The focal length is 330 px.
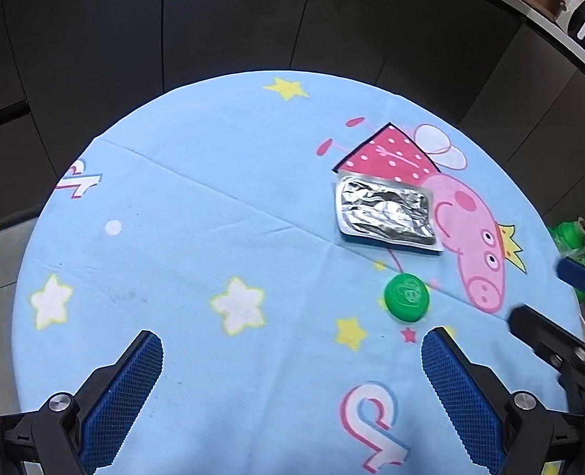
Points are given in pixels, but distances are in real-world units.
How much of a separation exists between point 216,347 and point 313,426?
79 millimetres

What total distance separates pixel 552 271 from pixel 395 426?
274mm

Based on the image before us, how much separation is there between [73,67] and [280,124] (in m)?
0.562

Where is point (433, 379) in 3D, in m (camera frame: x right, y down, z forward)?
(0.050, 0.050, 0.100)

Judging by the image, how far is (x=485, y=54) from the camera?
1.029 metres

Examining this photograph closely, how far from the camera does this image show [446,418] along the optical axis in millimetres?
191

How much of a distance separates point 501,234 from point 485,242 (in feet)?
0.109

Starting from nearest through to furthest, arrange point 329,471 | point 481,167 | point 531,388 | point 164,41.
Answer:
point 329,471 → point 531,388 → point 481,167 → point 164,41

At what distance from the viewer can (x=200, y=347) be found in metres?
0.190

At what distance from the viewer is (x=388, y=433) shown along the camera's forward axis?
18.1cm

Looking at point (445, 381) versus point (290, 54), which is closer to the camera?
point (445, 381)

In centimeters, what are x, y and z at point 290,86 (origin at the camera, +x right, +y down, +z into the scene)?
(-0.3, -18.1, 36.1)

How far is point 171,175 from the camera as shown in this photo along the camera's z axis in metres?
0.256

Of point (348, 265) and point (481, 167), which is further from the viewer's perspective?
point (481, 167)

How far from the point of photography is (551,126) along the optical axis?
0.984 meters

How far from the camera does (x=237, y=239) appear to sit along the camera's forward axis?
9.35 inches

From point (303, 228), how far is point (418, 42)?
3.211 feet

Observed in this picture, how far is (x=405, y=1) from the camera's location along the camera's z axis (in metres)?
0.718

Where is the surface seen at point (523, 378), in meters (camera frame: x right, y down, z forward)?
(0.205, 0.124, 0.216)

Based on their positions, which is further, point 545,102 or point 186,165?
point 545,102

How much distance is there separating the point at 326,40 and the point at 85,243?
80.9 centimetres

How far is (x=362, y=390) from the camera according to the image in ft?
0.638

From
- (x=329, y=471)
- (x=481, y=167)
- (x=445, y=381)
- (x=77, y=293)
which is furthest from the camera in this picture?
(x=481, y=167)
